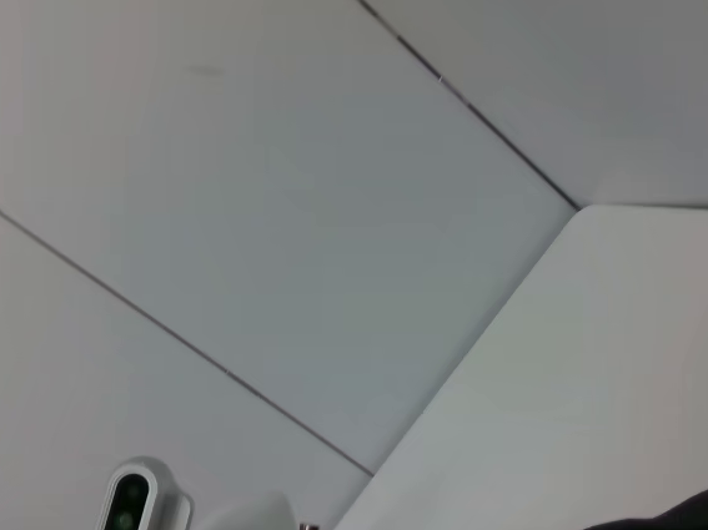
What's the distance to the spot at pixel x=317, y=347 from the camera position? (in m) Digits only. Answer: 0.827
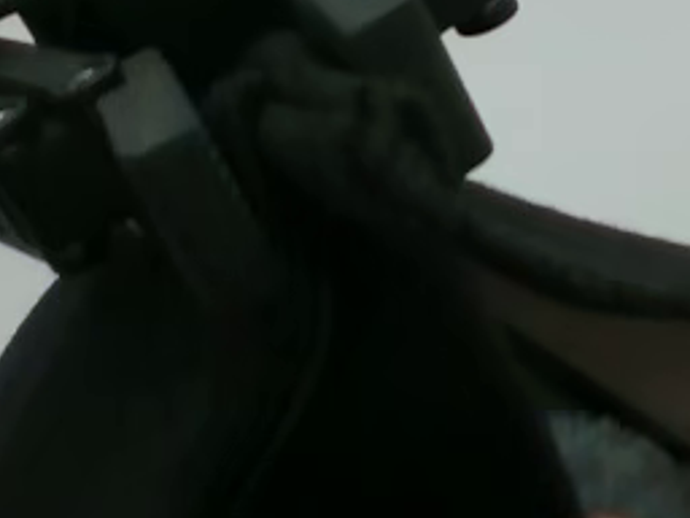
What's the distance to the spot at pixel x=675, y=219 from the camera position? (in m) Digits only. Answer: 0.600
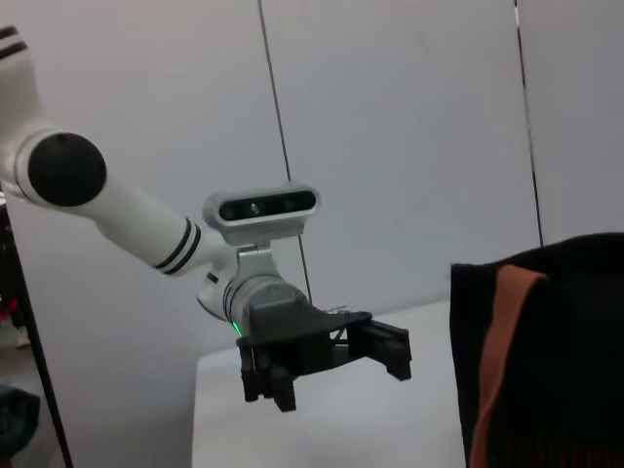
What's the distance to the spot at pixel x=45, y=294 from the camera position? (in m) Digits only. Answer: 0.844
